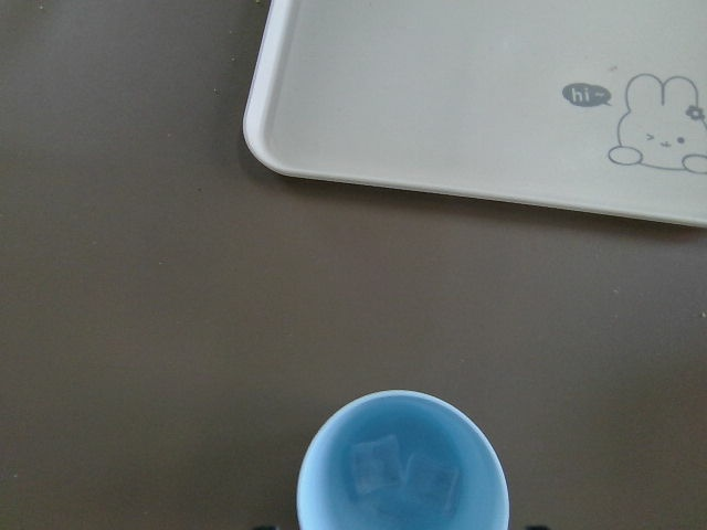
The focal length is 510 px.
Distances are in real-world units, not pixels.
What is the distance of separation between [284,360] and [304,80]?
6.97 inches

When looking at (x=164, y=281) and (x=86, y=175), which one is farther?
(x=86, y=175)

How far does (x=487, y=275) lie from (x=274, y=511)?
17.1 cm

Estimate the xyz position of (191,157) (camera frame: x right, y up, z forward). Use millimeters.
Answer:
(-102, 67, 320)

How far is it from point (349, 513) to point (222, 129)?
23.5cm

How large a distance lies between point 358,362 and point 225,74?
0.671 ft

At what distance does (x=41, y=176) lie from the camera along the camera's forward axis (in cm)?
32.4

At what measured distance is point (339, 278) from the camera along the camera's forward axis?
0.964 ft

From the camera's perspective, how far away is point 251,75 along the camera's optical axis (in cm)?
33.2

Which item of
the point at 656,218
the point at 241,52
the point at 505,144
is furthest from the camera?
the point at 241,52

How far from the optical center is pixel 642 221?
0.952ft

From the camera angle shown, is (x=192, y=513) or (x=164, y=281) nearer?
(x=192, y=513)

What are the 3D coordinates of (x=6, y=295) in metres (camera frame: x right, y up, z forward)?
(-0.209, -0.019, 0.306)

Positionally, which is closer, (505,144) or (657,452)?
(657,452)

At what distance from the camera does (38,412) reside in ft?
0.941

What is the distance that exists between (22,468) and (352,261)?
0.215 meters

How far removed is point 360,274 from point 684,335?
177 mm

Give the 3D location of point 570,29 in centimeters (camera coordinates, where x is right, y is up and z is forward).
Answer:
(13.7, 14.8, 32.3)

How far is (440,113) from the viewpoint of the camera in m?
0.315

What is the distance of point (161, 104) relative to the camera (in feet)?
1.086

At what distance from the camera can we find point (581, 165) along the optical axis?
0.300 meters

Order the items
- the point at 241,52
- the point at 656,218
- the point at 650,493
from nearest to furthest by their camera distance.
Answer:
the point at 650,493
the point at 656,218
the point at 241,52

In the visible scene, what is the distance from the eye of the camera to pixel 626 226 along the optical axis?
29.0 cm
